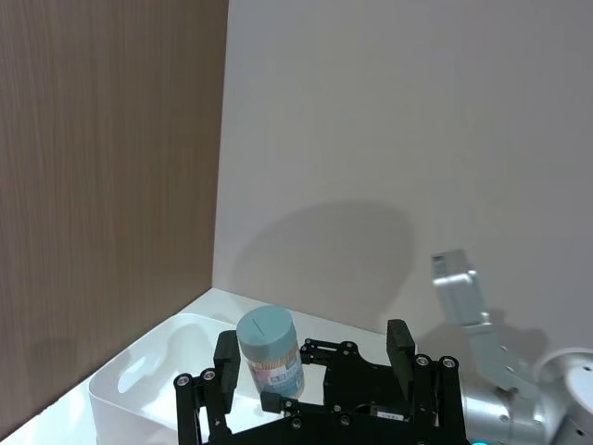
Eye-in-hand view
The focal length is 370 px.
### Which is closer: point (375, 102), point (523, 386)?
Point (523, 386)

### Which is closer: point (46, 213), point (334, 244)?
Point (46, 213)

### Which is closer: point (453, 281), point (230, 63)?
Point (453, 281)

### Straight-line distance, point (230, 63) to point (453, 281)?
Approximately 65 centimeters

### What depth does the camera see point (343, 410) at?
Approximately 30 centimeters

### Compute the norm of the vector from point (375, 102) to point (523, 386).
Approximately 53 centimeters

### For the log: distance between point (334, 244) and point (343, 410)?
Approximately 49 centimeters

